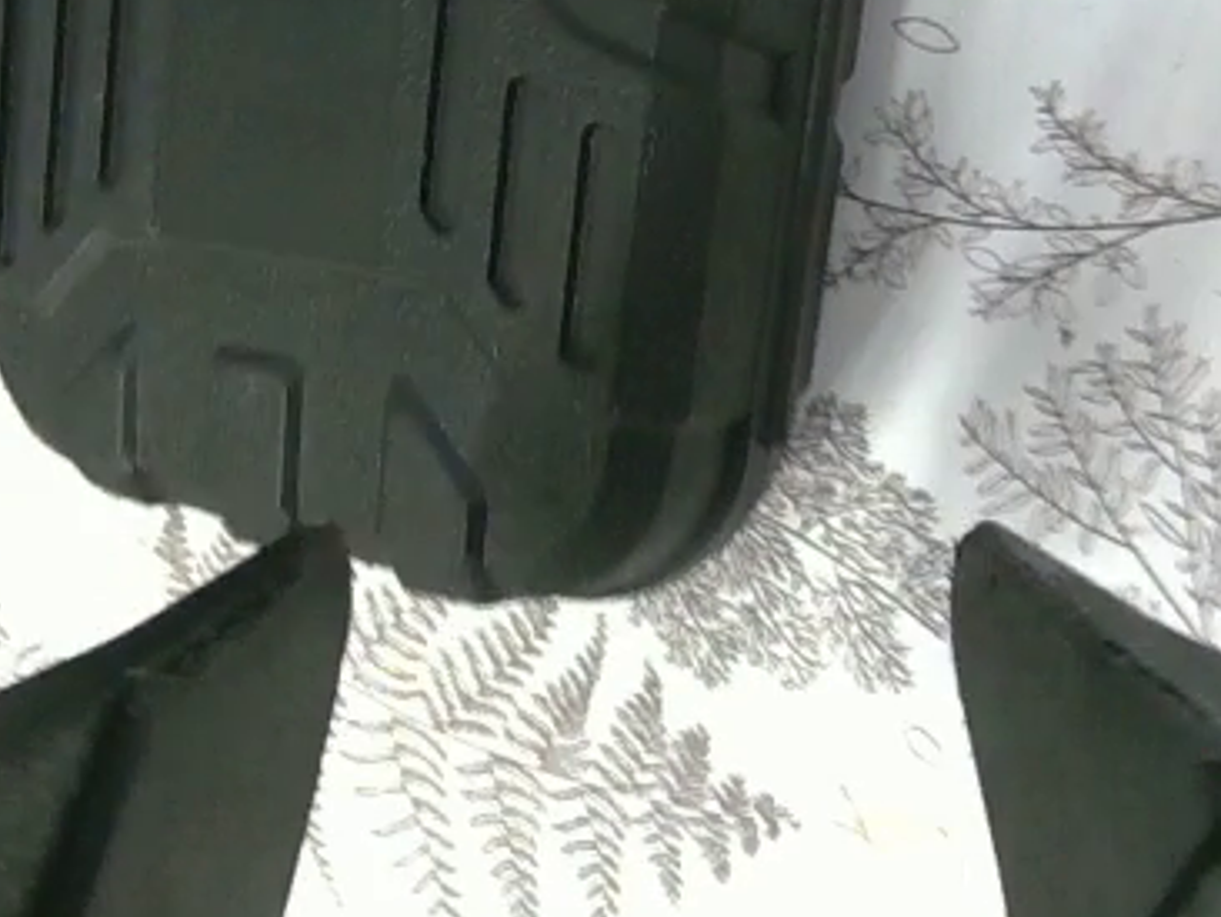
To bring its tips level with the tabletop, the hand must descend 84 millimeters.
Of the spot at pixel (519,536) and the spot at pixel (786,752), the spot at pixel (786,752) is lower.
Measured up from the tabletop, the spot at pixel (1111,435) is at 0 millimeters.
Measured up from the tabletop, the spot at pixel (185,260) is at 69 millimeters.
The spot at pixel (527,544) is 68 millimeters above the tabletop.
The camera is 217 millimeters above the tabletop.
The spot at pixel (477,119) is 67 millimeters above the tabletop.
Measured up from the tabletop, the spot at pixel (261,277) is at 69 millimeters.
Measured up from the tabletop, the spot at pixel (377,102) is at 68 millimeters.
